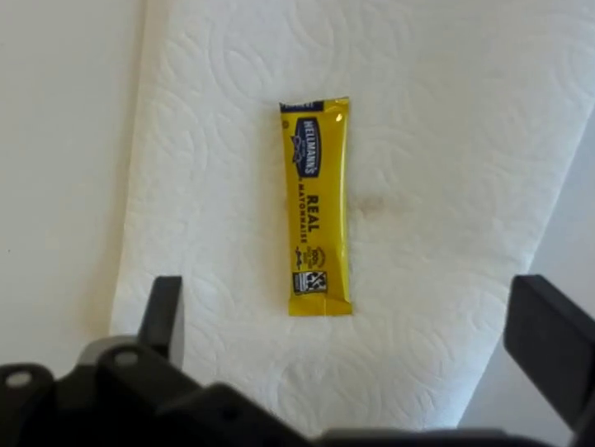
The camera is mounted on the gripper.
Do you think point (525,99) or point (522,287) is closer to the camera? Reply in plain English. Between point (525,99) and point (522,287), the one that comes first in depth is point (522,287).
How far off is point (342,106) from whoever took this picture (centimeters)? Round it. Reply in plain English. The camera sees point (342,106) at a depth of 26 centimeters.
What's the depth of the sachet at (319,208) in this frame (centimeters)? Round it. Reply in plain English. The sachet at (319,208) is at a depth of 27 centimeters.
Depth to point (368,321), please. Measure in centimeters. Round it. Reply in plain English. The camera depth at point (368,321) is 29 centimeters.
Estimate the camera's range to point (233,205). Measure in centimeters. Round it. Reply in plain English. The range from the camera to point (233,205) is 27 centimeters.
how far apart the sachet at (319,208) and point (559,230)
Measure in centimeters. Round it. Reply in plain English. As the crow flies, the sachet at (319,208) to point (559,230) is 10 centimeters.
